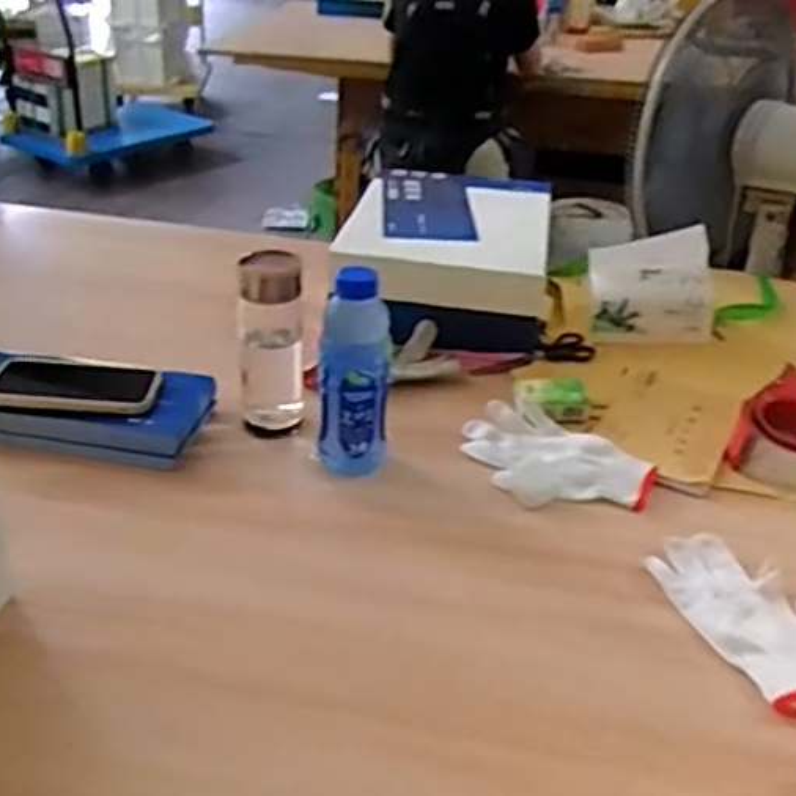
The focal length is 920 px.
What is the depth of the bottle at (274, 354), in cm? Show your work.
Edge pixels: (271, 249), (269, 436)
True size ~ 19.5 cm
Size in pixels = sqrt((271 - 269)**2 + (436 - 249)**2) = 187 px
Distance = focal length * true size / size in pixels = 920 * 19.5 / 187 = 95.9 cm
